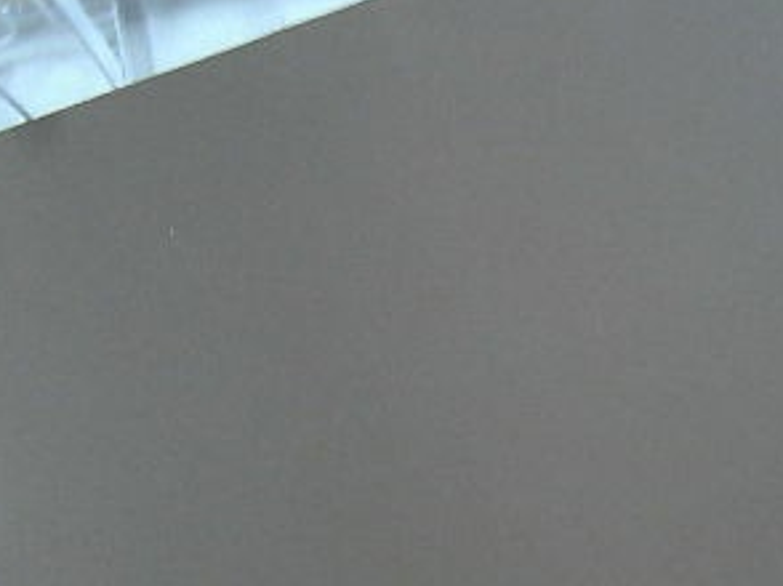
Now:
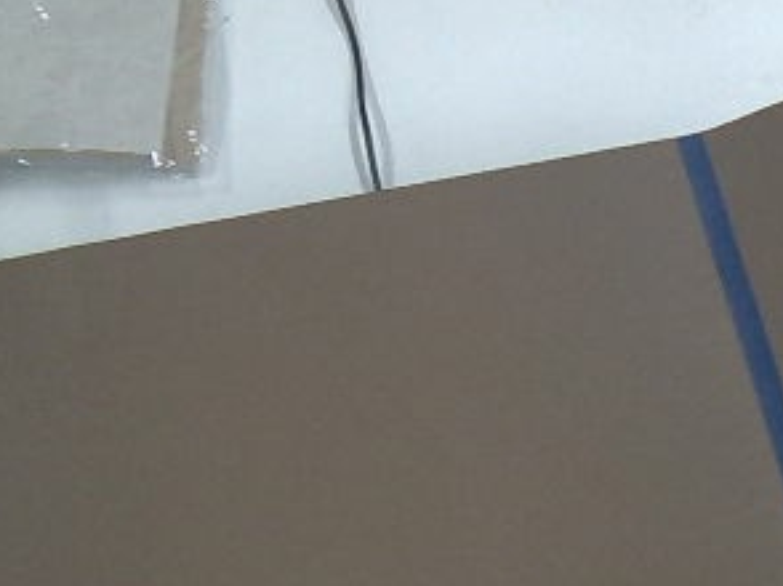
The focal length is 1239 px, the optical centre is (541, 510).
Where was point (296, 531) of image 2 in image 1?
[529, 248]
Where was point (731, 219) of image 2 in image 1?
out of view
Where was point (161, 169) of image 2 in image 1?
out of view
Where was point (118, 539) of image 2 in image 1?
[376, 276]
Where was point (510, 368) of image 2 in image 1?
[696, 77]
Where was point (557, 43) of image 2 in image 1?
out of view
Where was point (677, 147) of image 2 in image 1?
out of view
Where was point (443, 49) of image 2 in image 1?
out of view
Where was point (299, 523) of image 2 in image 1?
[530, 240]
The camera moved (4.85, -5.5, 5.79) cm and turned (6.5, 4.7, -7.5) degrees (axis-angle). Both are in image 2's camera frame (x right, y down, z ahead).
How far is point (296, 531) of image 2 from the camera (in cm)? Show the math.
In image 1: (529, 248)
Lens distortion: small
Corrected for the turn = (529, 248) rotated by (-6.5, -4.7, 7.5) degrees = (453, 385)
Parallax in x = 453 - 296 = 157 px
Pixels from centre = 453 - 541 = -88 px
Depth = (focal length · move right - pixels from centre · move ahead) / parallax = (1239 · 4.85 - (-88) · 5.79) / 157 = (6009.15 - (-509.52)) / 157 = 6518.67 / 157 = 41.5 cm
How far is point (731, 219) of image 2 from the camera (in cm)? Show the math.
In image 1: out of view, so can't triangulate
Depth ≈ 45.9 cm
